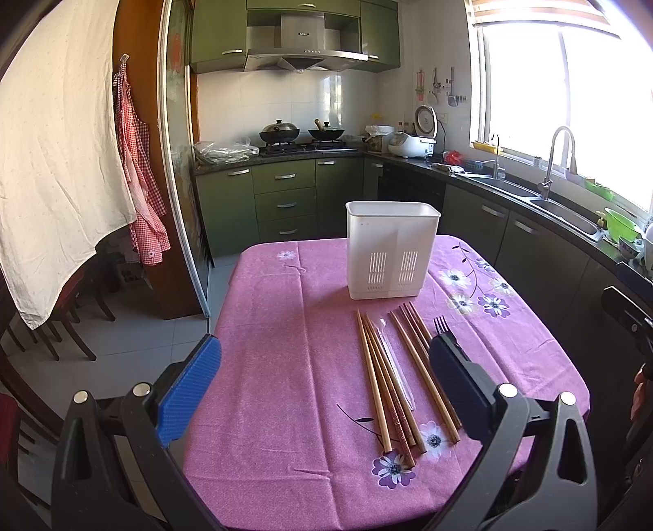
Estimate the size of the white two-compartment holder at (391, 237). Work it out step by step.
Real size ≈ 16.4 cm
Opposite edges: (393, 201), (395, 296)
Apparent size = √((395 − 393)² + (296 − 201)²) = 95 px
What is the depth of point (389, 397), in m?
0.269
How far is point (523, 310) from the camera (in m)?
0.377
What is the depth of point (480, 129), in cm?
136.3
